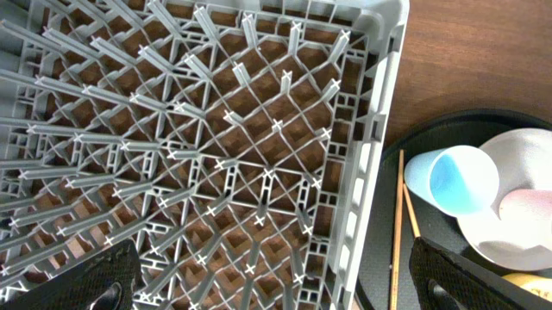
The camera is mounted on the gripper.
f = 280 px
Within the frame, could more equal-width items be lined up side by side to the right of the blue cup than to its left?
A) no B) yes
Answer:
A
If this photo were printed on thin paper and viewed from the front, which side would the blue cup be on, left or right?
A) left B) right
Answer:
B
